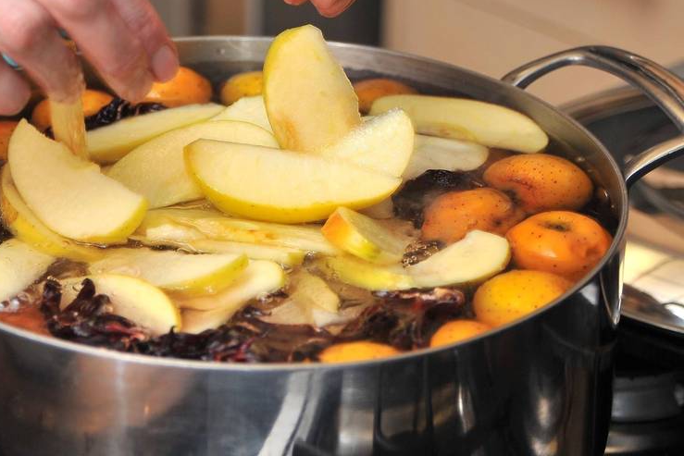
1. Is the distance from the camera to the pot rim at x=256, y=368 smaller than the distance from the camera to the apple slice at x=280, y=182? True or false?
True.
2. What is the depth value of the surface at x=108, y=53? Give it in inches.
20.6 in.
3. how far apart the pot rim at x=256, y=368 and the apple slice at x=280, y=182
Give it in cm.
12.9 cm.
